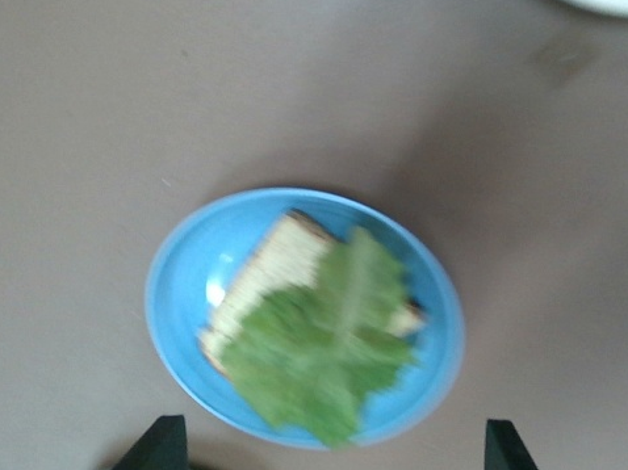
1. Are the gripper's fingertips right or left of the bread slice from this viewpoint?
right
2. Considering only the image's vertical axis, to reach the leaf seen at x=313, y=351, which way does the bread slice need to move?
down
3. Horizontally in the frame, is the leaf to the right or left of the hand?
left
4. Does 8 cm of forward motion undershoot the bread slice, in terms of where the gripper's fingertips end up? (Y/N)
Y
